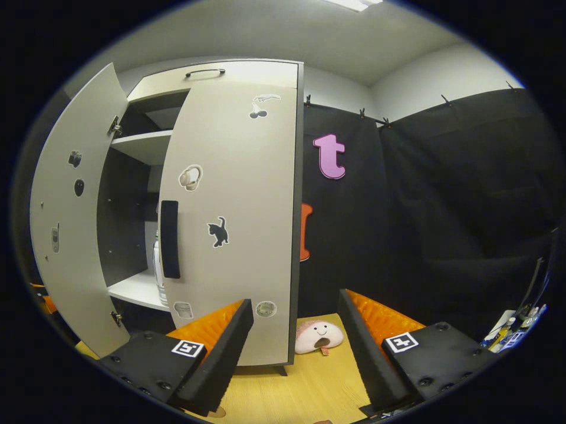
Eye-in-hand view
Input: Looking at this photo, what's the depth of the spot at pixel (360, 133) in metres? Roughly is fine.
Output: approximately 0.89 metres
Input: Can you tell how far the spot at pixel (415, 237) is from the camera in metres? Roughly is fine.
Output: approximately 0.66 metres
Input: What's the depth to the spot at pixel (232, 242) in metres? Roughly is fine.
Output: approximately 0.31 metres
Input: Determine whether the spot at pixel (349, 316) is located at a distance greater than 0.039 metres from the camera.
Output: yes
Input: Which of the spot at pixel (203, 168) or the spot at pixel (346, 249) is the shorter distance from the camera?
Output: the spot at pixel (203, 168)
Input: Tell me the distance between the camera and the spot at pixel (428, 224). Give it in metres. Roughly is fine.
Output: approximately 0.59 metres
